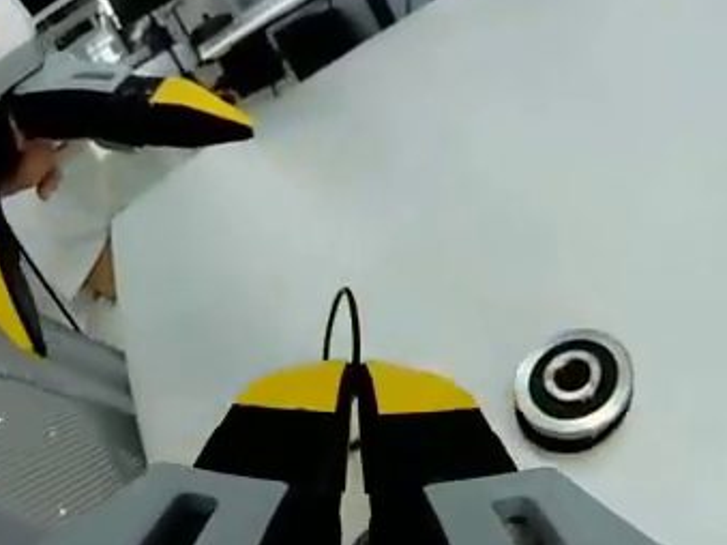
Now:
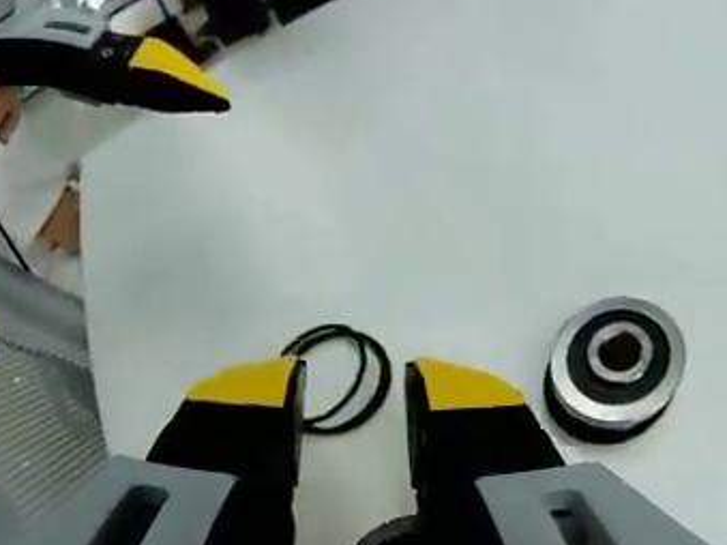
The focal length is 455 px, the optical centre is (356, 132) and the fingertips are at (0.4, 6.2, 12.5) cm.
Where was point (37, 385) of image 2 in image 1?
[84, 427]
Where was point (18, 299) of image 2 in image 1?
[63, 349]
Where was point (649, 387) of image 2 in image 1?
[599, 404]
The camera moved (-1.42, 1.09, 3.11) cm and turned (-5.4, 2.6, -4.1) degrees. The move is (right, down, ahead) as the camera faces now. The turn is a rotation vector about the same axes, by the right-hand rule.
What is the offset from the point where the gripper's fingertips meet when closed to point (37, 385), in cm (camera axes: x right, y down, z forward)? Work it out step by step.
Same point in image 1: (84, 427)
Lens distortion: too large to triangulate
Depth ≈ 16.5 cm
Right of the camera ≈ -16.5 cm
Down from the camera ≈ 13.0 cm
Offset = (right, down, depth) - fingertips = (-16.5, 13.0, 16.5) - (0.4, 6.2, 12.5) = (-16.9, 6.8, 4.0) cm
Would the fingertips close on that exact spot? no
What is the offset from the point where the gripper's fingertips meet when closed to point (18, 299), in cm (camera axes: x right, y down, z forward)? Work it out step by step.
Same point in image 1: (63, 349)
Lens distortion: too large to triangulate
Depth ≈ 20.2 cm
Right of the camera ≈ -20.1 cm
Down from the camera ≈ 9.9 cm
Offset = (right, down, depth) - fingertips = (-20.1, 9.9, 20.2) - (0.4, 6.2, 12.5) = (-20.5, 3.7, 7.7) cm
Would the fingertips close on that exact spot? no
